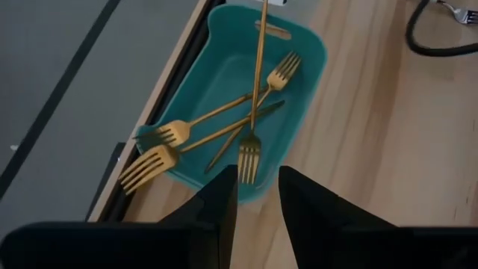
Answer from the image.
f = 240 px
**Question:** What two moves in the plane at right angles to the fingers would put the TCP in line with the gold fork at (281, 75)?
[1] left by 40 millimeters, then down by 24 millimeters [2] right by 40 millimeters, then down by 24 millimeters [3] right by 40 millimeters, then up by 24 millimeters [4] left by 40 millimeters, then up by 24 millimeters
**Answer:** [3]

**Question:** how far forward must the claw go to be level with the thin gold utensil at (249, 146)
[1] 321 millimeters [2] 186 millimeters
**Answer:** [2]

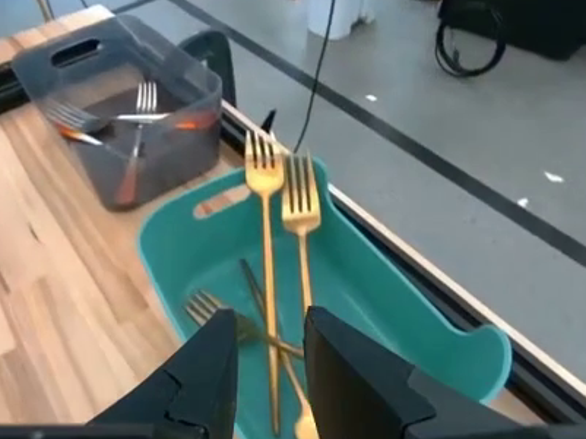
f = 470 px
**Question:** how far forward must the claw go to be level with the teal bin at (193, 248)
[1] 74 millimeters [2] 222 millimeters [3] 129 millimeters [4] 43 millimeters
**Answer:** [2]

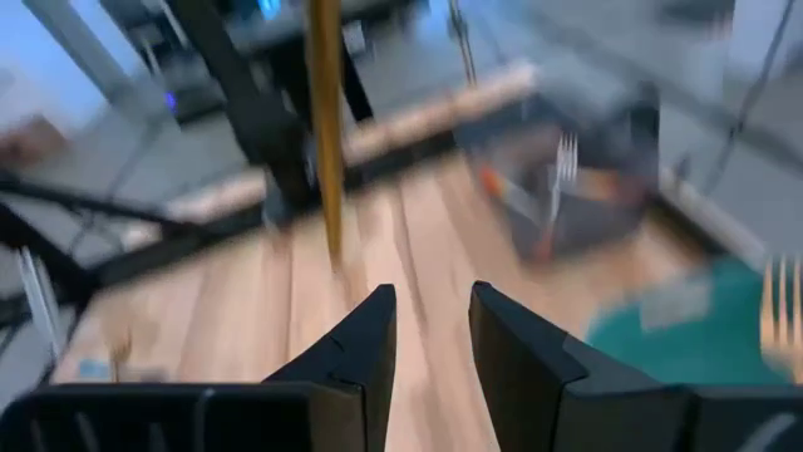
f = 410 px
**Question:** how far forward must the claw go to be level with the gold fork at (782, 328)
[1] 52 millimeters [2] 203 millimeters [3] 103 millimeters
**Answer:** [3]

